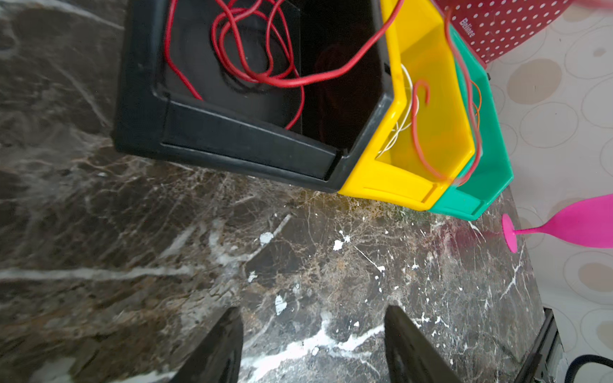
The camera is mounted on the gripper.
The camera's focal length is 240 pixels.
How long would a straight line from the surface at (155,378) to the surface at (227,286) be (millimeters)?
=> 44 mm
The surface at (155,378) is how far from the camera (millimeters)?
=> 110 mm
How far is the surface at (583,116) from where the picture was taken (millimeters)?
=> 523 mm
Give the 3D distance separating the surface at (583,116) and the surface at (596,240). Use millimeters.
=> 322 mm
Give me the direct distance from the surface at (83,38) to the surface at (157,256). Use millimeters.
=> 106 mm
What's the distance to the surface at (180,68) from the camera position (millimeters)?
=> 141 mm
